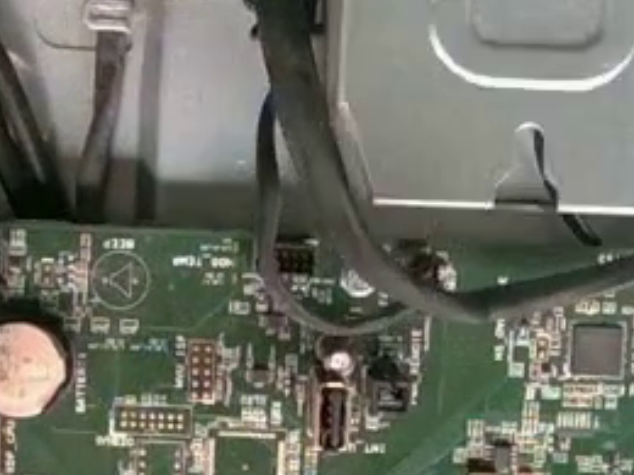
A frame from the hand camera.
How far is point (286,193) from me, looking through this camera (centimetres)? 22.0
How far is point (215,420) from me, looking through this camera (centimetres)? 21.0
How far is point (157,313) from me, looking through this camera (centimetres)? 20.7
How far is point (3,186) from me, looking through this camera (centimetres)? 21.2
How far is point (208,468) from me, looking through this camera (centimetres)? 21.0
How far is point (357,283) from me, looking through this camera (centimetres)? 20.9
